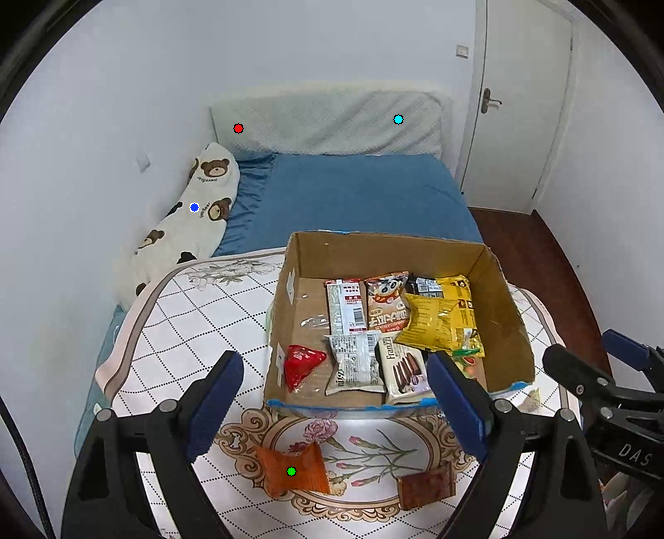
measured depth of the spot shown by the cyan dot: 49.1 inches.
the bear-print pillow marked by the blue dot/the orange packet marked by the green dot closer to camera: The orange packet.
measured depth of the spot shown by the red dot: 51.6 inches.
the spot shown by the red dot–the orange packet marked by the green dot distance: 66.1 inches.
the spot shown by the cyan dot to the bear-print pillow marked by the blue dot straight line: 47.5 inches.
